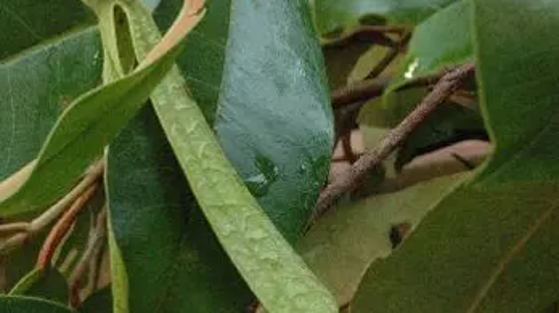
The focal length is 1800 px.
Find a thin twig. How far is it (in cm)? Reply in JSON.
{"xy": [392, 140], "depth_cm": 43.0}
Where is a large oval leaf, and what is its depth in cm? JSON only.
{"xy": [248, 124], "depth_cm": 38.2}
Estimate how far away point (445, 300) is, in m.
0.343
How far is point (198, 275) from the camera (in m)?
0.371
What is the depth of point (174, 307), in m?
0.368
